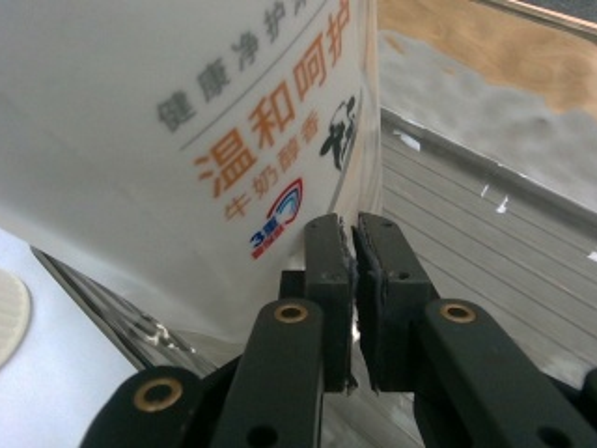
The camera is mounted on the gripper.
What's the z-distance of the spot at (94, 374) from the camera, in millimetres? No need to be exact. Just the number.
176
Figure out whether the spot at (120, 308) or the spot at (586, 266) is nearer the camera.
spot at (586, 266)
Distance from camera: which is greater, the spot at (594, 98) or the spot at (476, 148)?
spot at (476, 148)
Given the spot at (69, 312) and the spot at (549, 359), return the one closer to the camera.
spot at (549, 359)
I need the actual distance from the spot at (549, 359) to the spot at (94, 374), not the on-screen one. [millimetres] No need to be exact. Just the number.
184
